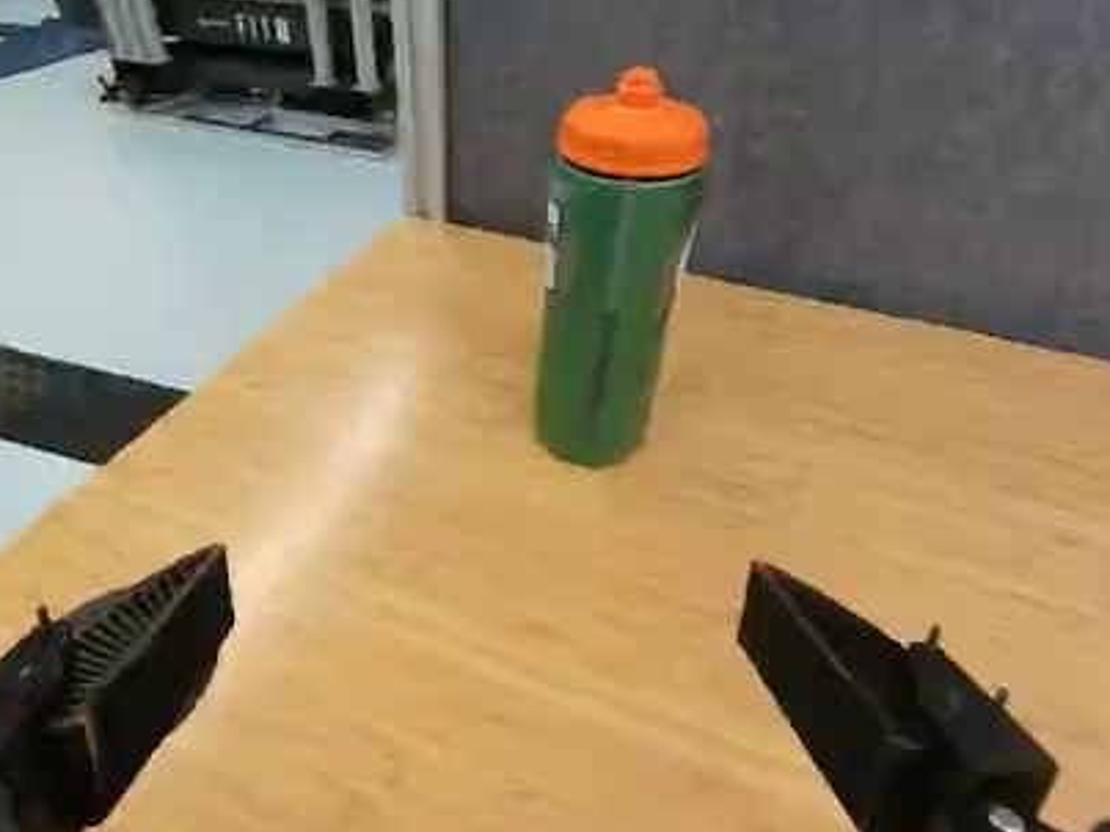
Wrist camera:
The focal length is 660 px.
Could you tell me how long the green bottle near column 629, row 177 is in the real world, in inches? I'd guess 8.6 inches.
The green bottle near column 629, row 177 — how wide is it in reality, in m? Around 0.067 metres, I'd say.
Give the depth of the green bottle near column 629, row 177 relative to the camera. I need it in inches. It's 11.7 inches away.
